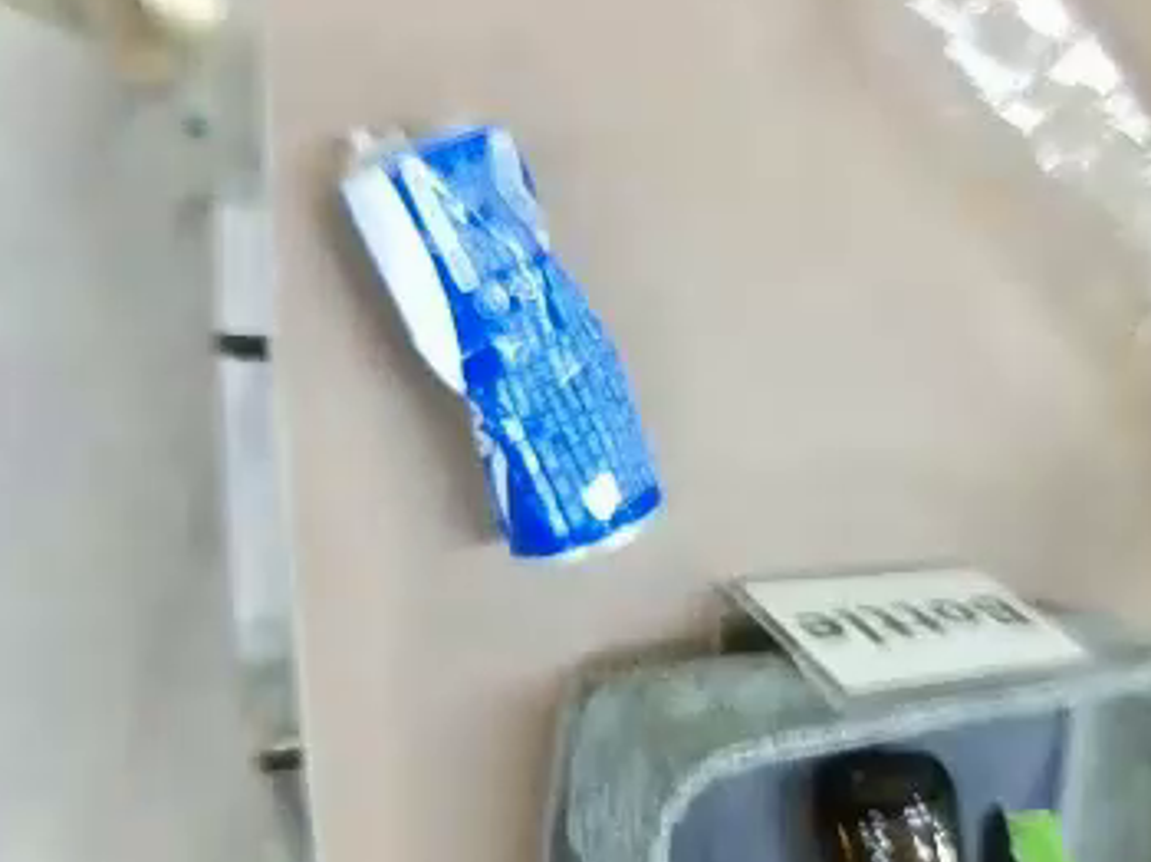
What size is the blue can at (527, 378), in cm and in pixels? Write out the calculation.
Physical size ≈ 13.1 cm
Endpoints: (412, 138), (609, 547)
Size in the image = √((609 − 412)² + (547 − 138)²) = 454 px
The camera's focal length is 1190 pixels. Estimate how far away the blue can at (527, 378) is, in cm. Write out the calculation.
Distance = focal length × physical size / size in the image = 1190 × 13.1 / 454 = 34.3 cm
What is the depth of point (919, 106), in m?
0.44
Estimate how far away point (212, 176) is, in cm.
113.7
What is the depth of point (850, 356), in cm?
43.8
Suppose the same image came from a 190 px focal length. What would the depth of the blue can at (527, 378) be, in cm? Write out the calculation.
Distance = focal length × physical size / size in the image = 190 × 13.1 / 454 = 5.5 cm
